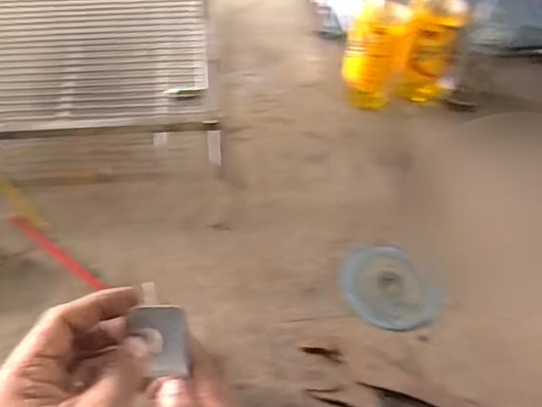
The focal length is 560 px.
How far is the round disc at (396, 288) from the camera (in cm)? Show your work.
Edge pixels: (355, 252), (421, 327)
Physical size ≈ 10.0 cm
Apparent size = √((421 − 355)² + (327 − 252)²) = 100 px
Depth = focal length × physical size / apparent size = 560 × 10.0 / 100 = 56.0 cm
